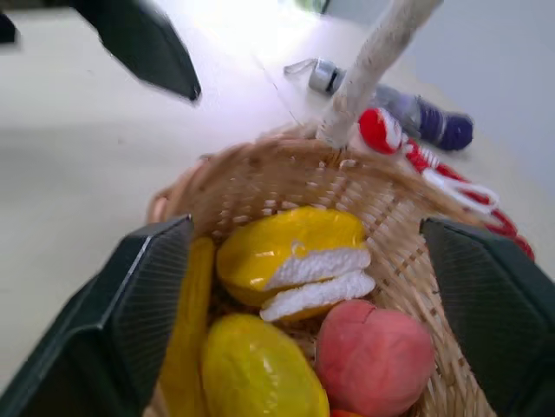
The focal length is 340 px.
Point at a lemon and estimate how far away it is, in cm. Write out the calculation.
Position in the image: (257, 373)
Edges: (202, 365), (309, 365)
Apparent size = 309 - 202 = 107 px
Real size: about 4.9 cm
Depth = focal length * real size / apparent size = 340 * 4.9 / 107 = 15.6 cm
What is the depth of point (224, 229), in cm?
21.0
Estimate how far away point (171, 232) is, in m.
0.08
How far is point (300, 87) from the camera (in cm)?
46.5
